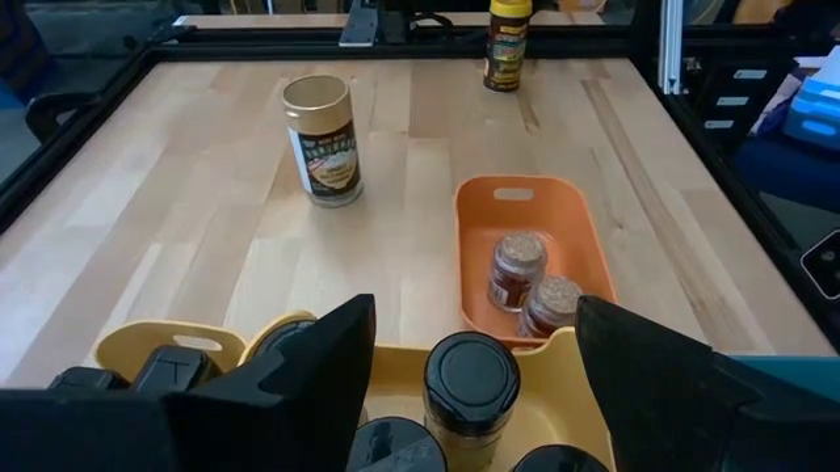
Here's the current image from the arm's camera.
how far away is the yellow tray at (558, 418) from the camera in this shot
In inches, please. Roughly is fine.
Depth: 11 inches.

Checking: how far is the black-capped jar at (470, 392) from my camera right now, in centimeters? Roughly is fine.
Looks like 18 centimeters.

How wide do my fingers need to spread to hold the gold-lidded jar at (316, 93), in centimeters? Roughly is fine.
Close to 6 centimeters.

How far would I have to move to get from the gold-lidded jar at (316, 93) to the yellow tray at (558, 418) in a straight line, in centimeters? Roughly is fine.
The distance is about 32 centimeters.

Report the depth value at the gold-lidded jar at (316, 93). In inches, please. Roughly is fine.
Its depth is about 15 inches.

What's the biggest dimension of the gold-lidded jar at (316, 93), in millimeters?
It comes to about 120 millimeters.

